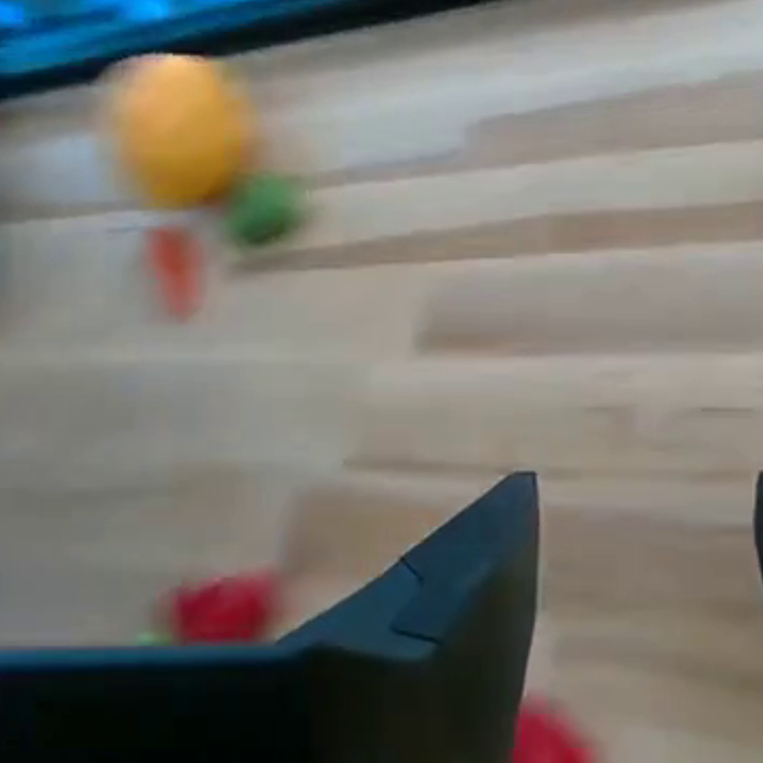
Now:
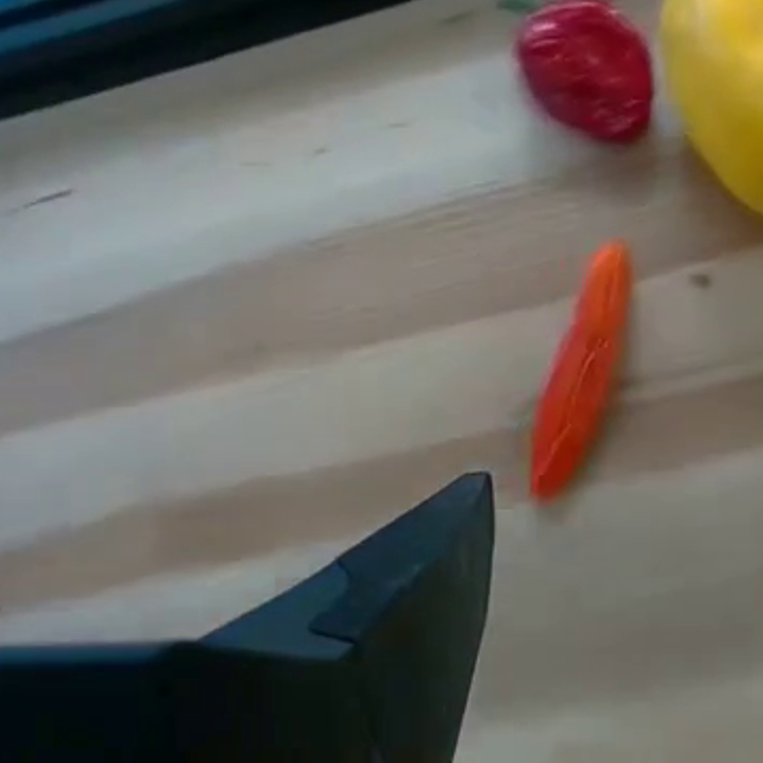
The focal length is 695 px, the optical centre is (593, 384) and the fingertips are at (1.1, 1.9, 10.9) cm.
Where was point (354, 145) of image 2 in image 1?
[706, 33]
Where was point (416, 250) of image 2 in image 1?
[733, 96]
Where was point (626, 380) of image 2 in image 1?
out of view
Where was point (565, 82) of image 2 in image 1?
out of view
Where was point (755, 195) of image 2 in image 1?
out of view
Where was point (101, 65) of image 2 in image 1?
out of view
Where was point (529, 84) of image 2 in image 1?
out of view
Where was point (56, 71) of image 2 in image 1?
out of view
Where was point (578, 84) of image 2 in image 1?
out of view
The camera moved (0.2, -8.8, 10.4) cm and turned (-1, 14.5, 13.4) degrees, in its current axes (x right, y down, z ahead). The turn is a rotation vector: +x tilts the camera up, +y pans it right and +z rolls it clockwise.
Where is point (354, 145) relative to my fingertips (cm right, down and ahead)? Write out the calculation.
Match in image 1: (706, 33)
Lens distortion: small
With the camera's turn undone = (706, 33) rotated by (1, -14.5, -13.4) degrees = (444, 19)
Parallax in y = 19 - 145 = -126 px
Pixels from centre = 19 - 384 = -365 px
Depth = (focal length * move down - pixels from centre * move ahead) / parallax = (695 * (-8.8) - (-365) * 10.4) / (-126) = (-6116 - (-3796)) / (-126) = -2320 / (-126) = 18.4 cm
Right of the camera = (x - centre x) * depth / focal length = (354 - 593) * 18.4 / 695 = -6.3 cm
Down from the camera = (y - centre y) * depth / focal length = (145 - 384) * 18.4 / 695 = -6.3 cm
From the fingertips = (right, down, depth) - fingertips = (-6.3, -6.3, 18.4) - (1.1, 1.9, 10.9) = (-7.4, -8.2, 7.5) cm
Between the fingers? no
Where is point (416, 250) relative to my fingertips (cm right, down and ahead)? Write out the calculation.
Match in image 1: (733, 96)
Lens distortion: small
With the camera's turn undone = (733, 96) rotated by (1, -14.5, -13.4) degrees = (485, 79)
Parallax in y = 79 - 250 = -171 px
Pixels from centre = 79 - 384 = -305 px
Depth = (focal length * move down - pixels from centre * move ahead) / parallax = (695 * (-8.8) - (-305) * 10.4) / (-171) = (-6116 - (-3172)) / (-171) = -2944 / (-171) = 17.2 cm
Right of the camera = (x - centre x) * depth / focal length = (416 - 593) * 17.2 / 695 = -4.4 cm
Down from the camera = (y - centre y) * depth / focal length = (250 - 384) * 17.2 / 695 = -3.3 cm
From the fingertips = (right, down, depth) - fingertips = (-4.4, -3.3, 17.2) - (1.1, 1.9, 10.9) = (-5.5, -5.2, 6.3) cm
Between the fingers? no
